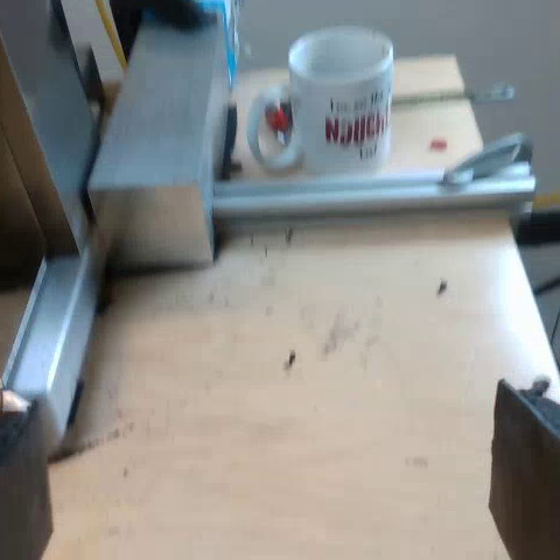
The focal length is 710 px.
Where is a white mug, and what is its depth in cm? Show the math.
Pixel: (340, 88)
Endpoints: (256, 97), (389, 102)
Size in pixels = sqrt((389 - 256)**2 + (102 - 97)**2) = 133 px
Real size ~ 10.4 cm
Distance from the camera = focal length * real size / size in pixels = 710 * 10.4 / 133 = 55.5 cm
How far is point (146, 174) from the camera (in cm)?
48.2
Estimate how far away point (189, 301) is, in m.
0.504
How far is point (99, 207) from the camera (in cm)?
48.6
